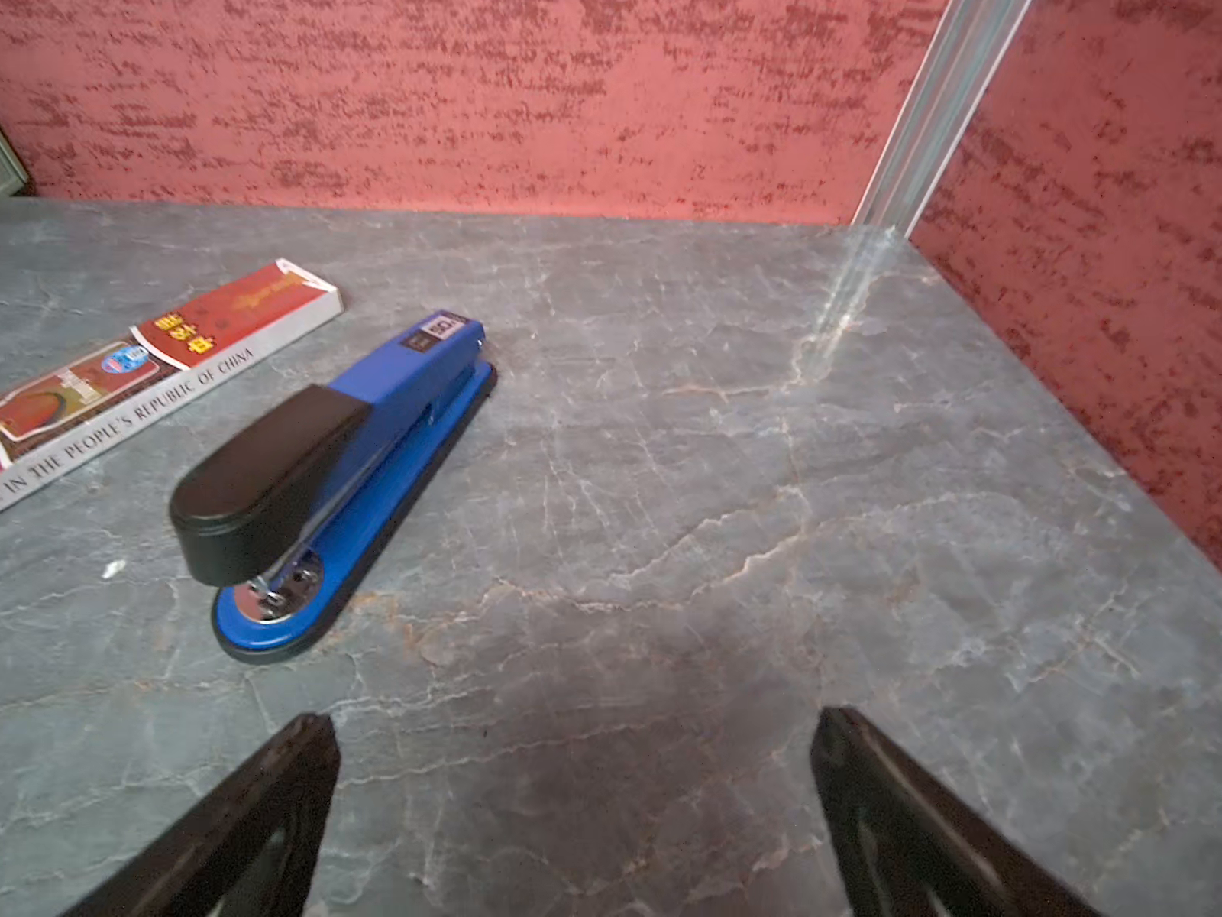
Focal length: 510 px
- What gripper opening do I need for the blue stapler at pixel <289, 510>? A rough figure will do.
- About 61 mm.
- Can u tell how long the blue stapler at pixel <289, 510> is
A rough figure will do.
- About 148 mm.
